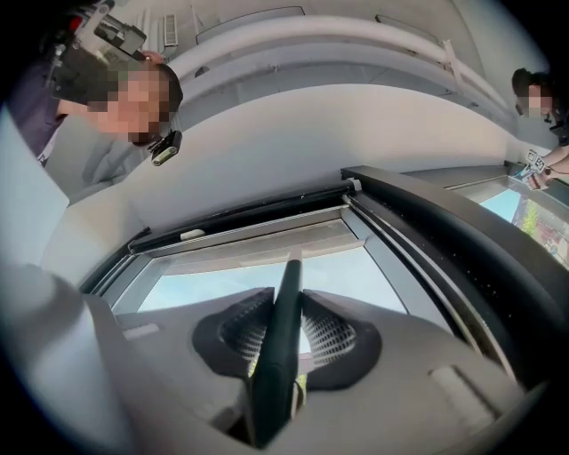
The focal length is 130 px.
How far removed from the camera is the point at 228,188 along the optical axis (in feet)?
1.333

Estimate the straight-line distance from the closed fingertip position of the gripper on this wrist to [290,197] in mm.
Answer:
223

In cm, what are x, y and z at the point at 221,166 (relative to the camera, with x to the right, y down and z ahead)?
(-20.1, -18.1, 37.2)

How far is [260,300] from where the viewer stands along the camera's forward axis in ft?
0.282

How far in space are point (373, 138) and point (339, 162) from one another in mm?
137

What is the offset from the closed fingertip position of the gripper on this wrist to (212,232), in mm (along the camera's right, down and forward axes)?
(-174, -37, 198)

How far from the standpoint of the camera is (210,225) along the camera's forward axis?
299mm

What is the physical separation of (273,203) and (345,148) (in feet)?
0.895

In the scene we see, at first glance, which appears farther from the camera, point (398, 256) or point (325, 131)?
point (325, 131)

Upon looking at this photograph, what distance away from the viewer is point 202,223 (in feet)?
0.994

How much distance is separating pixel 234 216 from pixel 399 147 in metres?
0.543

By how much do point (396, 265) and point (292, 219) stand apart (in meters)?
0.205

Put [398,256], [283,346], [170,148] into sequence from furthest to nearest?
1. [170,148]
2. [398,256]
3. [283,346]

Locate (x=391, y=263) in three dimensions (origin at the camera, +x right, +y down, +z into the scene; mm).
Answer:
(148, 54, 163)

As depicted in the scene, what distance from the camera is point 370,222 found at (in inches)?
8.32

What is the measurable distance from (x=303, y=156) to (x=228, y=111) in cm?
25.2

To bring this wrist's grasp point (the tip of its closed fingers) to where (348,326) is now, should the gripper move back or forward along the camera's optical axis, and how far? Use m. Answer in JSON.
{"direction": "back", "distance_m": 0.050}

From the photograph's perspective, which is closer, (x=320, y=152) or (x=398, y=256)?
(x=398, y=256)

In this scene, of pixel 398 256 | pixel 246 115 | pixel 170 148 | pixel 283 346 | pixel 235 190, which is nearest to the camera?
pixel 283 346

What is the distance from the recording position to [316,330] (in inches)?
3.31

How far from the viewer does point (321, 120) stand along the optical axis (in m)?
0.314

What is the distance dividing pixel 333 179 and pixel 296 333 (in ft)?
1.332

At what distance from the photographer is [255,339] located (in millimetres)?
80

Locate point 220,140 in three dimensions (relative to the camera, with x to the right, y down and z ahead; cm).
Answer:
(-19.5, -24.9, 33.6)

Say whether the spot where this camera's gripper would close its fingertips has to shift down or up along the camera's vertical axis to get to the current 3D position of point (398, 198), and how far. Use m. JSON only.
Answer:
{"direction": "up", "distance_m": 0.096}

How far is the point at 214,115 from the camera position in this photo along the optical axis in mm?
299
